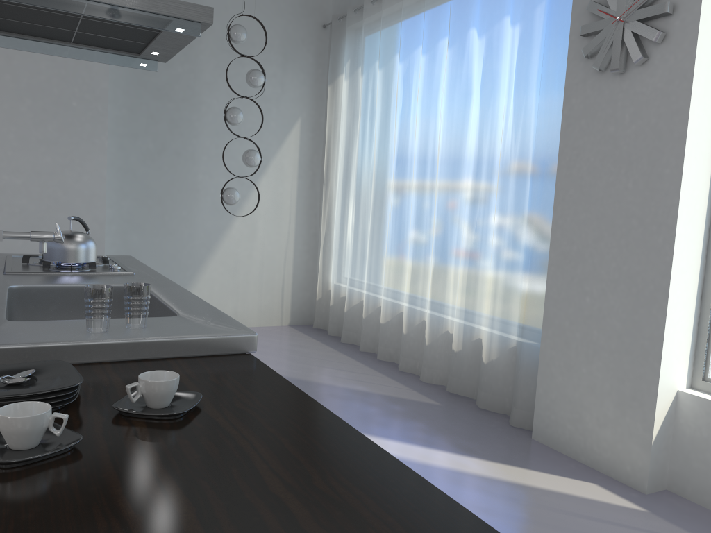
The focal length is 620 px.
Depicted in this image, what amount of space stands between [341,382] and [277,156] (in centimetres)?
267

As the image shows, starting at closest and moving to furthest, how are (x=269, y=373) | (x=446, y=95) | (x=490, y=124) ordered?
1. (x=269, y=373)
2. (x=490, y=124)
3. (x=446, y=95)

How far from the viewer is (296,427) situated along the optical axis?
3.84 ft

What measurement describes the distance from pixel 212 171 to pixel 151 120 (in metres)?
0.70

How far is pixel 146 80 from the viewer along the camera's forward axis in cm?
549

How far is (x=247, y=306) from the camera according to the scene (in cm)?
619

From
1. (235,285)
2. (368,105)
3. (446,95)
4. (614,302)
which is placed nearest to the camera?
(614,302)

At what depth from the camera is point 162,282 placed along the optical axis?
258cm

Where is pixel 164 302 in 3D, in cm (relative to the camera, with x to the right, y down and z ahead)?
(-66, 13, 212)

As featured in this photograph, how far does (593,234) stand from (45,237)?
2.56 m

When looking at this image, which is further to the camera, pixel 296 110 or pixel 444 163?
pixel 296 110

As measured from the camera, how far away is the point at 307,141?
6.30 metres

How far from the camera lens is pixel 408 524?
0.83m

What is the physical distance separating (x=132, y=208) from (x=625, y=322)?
427 centimetres

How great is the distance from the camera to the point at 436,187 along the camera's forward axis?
15.0ft

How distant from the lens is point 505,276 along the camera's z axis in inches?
153

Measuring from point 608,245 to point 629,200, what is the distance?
247mm

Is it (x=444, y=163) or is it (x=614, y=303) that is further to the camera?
(x=444, y=163)

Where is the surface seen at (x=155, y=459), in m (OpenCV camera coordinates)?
(-0.32, 0.31, 0.99)

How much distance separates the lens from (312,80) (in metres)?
6.25

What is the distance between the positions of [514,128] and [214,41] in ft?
10.6

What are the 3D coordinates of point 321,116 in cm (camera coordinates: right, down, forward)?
(-35, -154, 635)
